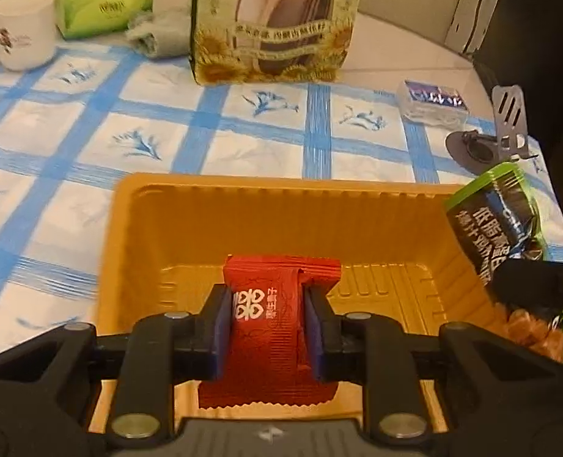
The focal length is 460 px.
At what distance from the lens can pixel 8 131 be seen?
401mm

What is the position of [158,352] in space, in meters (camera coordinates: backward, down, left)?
(-0.085, 0.024, 0.024)

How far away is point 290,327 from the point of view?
0.464 feet

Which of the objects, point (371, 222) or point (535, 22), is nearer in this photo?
point (371, 222)

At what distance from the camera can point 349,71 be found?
0.59 m

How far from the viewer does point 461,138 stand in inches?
20.39

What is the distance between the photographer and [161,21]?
1.770ft

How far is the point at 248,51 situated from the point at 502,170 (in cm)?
37.4

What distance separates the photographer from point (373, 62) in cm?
62.1

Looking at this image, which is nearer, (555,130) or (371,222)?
(371,222)

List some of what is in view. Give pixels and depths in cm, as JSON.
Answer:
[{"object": "orange tray", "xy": [159, 238], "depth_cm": 31.4}, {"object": "green packet", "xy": [495, 219], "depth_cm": 19.0}, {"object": "white mug", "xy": [18, 29], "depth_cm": 43.0}, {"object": "red snack packet", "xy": [271, 343], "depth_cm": 14.0}, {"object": "phone stand", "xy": [502, 136], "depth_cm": 44.5}]

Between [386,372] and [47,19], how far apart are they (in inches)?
21.83

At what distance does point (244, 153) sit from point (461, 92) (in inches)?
14.64

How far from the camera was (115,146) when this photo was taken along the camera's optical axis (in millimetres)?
411

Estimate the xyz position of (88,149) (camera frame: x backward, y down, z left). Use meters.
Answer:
(-0.401, -0.072, 0.183)

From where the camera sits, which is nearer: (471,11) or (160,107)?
(160,107)

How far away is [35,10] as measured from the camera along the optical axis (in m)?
0.43

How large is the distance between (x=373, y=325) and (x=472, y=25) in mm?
1000
